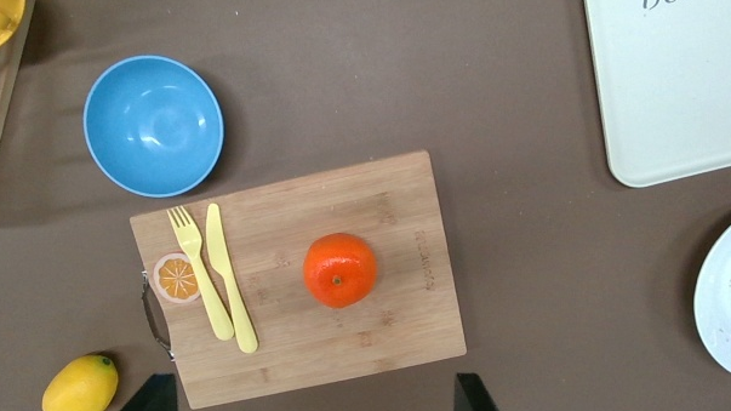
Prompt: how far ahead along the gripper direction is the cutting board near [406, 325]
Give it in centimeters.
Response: About 35.5 cm, forward only.

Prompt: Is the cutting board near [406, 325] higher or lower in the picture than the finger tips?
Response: In the picture, the cutting board near [406, 325] appears higher than the finger tips.

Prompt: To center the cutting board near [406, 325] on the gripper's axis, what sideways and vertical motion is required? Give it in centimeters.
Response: The gripper should go 7.7 cm right and 10.3 cm down.

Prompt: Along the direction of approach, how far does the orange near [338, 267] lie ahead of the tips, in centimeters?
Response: 29.0 cm forward.

